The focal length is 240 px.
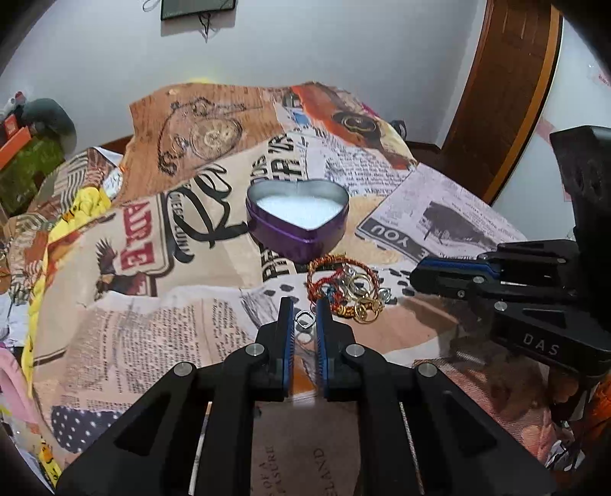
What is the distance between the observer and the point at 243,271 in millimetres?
199

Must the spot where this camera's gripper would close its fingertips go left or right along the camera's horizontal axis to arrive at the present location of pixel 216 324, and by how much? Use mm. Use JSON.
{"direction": "left", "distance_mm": 61}

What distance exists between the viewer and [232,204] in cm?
26.4

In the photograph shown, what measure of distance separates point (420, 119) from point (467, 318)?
2.088 metres

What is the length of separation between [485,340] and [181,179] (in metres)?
0.542

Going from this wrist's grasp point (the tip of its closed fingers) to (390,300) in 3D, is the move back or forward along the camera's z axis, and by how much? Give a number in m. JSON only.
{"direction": "forward", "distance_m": 0.038}

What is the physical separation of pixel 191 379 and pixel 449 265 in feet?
0.495

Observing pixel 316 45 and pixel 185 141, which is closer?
pixel 185 141

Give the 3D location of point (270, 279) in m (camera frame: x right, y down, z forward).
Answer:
(-0.028, 0.027, 0.185)

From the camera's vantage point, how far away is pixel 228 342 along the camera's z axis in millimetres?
135

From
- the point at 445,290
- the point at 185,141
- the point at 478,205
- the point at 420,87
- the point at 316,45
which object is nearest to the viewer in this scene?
the point at 445,290

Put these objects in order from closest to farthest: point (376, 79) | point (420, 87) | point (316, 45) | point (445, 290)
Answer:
point (445, 290), point (316, 45), point (376, 79), point (420, 87)

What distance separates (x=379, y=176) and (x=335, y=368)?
1.017ft

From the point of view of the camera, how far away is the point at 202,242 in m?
0.234

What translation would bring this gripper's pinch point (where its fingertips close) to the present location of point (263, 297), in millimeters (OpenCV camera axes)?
(-31, 5, 42)

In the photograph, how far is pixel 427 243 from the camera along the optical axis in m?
0.232

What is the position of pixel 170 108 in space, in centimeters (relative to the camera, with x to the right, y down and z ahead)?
(-33.4, -34.0, 43.6)

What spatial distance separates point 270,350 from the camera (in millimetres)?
82

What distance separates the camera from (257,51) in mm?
969

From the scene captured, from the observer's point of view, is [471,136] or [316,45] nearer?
[316,45]

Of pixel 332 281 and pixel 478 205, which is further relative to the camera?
pixel 478 205

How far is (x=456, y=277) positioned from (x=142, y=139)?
2.174 ft

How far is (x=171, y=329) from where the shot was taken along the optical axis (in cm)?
14.0

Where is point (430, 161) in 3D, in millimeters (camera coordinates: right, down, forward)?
(1120, -753, 1795)

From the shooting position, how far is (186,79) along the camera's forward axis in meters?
0.951

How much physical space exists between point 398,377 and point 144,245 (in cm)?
24.4

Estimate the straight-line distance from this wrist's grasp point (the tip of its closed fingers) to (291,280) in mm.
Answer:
51
